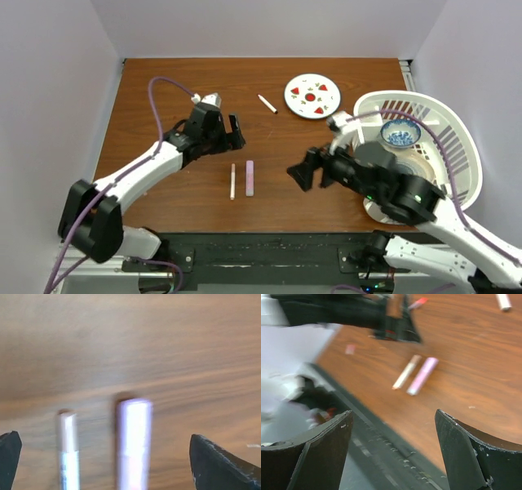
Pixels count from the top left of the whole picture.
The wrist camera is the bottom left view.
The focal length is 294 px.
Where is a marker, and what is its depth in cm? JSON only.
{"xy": [134, 461], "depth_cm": 24.7}
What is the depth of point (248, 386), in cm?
29.7
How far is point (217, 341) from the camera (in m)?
0.273
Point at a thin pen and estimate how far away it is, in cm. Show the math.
Position in the image: (70, 480)
Edges: (60, 481), (80, 481)
Apparent size = 80 − 60 = 20 px
Real size ≈ 1.6 cm
Depth = focal length × real size / apparent size = 294 × 1.6 / 20 = 23.5 cm
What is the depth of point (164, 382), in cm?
26.0
